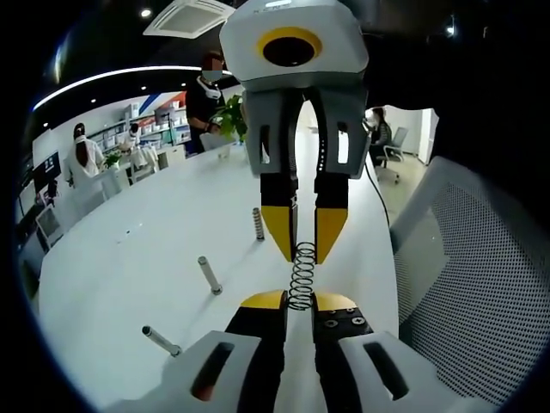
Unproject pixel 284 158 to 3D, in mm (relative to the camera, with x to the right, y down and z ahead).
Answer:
(-4, -35, 113)

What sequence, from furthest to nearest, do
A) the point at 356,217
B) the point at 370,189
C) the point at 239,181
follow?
the point at 239,181, the point at 370,189, the point at 356,217

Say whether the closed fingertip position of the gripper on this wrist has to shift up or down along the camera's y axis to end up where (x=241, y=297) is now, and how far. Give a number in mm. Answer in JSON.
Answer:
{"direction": "down", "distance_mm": 47}

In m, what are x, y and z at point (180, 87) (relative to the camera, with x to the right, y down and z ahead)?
(-2.871, -3.246, 3.210)

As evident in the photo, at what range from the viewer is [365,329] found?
6.1 centimetres

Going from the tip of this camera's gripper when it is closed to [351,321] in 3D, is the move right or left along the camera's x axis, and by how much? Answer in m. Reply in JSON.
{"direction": "right", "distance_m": 0.024}

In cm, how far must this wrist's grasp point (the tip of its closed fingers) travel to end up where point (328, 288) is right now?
11.2

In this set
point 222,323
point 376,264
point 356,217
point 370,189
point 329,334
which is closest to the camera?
point 329,334

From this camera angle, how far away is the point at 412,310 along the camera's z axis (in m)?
0.168

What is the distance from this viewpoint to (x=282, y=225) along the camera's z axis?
0.120m

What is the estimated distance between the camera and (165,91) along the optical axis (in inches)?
117.91

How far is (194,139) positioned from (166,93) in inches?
153.07

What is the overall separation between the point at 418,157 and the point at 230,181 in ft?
16.794

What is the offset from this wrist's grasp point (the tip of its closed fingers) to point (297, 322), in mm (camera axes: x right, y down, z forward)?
(4, 62, 58)

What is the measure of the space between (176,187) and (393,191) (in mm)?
2514

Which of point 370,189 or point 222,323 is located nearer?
point 222,323

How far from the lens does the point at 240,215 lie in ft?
1.266

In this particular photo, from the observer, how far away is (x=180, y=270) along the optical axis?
23.9cm

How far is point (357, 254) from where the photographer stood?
0.263 meters

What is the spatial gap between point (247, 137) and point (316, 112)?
49 millimetres

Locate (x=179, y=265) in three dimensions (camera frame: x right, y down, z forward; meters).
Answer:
(-0.184, 0.087, 0.249)

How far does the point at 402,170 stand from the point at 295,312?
12.527ft

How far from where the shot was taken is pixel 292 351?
0.466 feet

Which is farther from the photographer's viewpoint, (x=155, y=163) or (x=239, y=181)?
(x=155, y=163)

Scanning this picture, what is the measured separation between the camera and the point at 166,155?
241.5 centimetres

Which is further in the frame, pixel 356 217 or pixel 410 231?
pixel 356 217

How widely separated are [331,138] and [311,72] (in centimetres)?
4.3
